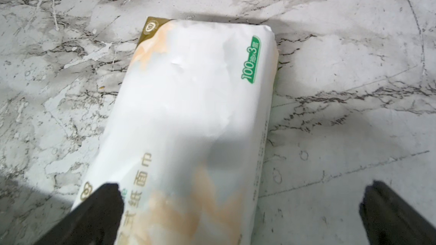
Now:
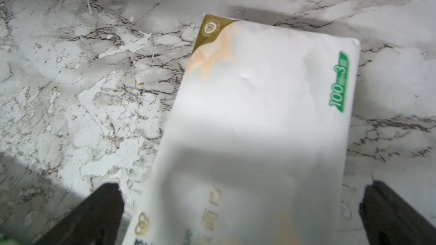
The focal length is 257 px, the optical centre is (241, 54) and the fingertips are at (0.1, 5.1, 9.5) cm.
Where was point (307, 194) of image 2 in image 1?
[220, 150]
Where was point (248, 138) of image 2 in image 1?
[175, 111]
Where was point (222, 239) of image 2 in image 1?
[151, 191]
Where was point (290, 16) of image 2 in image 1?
[232, 17]
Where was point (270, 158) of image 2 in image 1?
[191, 124]
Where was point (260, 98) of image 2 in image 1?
[187, 78]
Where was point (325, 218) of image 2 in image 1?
[234, 167]
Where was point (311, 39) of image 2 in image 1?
[231, 29]
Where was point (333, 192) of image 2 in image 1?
[243, 148]
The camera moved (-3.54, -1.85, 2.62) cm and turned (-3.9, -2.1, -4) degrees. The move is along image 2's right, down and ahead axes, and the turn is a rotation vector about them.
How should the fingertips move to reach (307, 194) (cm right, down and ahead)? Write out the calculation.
In image 1: (220, 150)
Lens distortion: small
With the camera's turn undone = (220, 150) rotated by (3.9, 2.1, 4) degrees = (224, 129)
Disparity in x = 224 − 307 = -83 px
Pixels from centre = 224 − 241 = -17 px
Depth = (focal length × move right − pixels from centre × move ahead) / disparity = (257 × (-3.54) − (-17) × 2.62) / (-83) = (-909.78 − (-44.54)) / (-83) = -865.24 / (-83) = 10.4 cm
Right of the camera ≈ 2.7 cm
Down from the camera ≈ 5.3 cm
Offset = (right, down, depth) − fingertips = (2.7, 5.3, 10.4) − (0.1, 5.1, 9.5) = (2.6, 0.2, 0.9) cm
Between the fingers? maybe
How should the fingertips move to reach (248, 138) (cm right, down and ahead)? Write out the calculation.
In image 1: (175, 111)
Lens distortion: small
With the camera's turn undone = (175, 111) rotated by (3.9, 2.1, 4) degrees = (183, 88)
Disparity in x = 183 − 248 = -65 px
Pixels from centre = 183 − 241 = -58 px
Depth = (focal length × move right − pixels from centre × move ahead) / disparity = (257 × (-3.54) − (-58) × 2.62) / (-65) = (-909.78 − (-151.96)) / (-65) = -757.82 / (-65) = 11.7 cm
Right of the camera ≈ 0.3 cm
Down from the camera ≈ 3.6 cm
Offset = (right, down, depth) − fingertips = (0.3, 3.6, 11.7) − (0.1, 5.1, 9.5) = (0.2, -1.5, 2.2) cm
Between the fingers? no
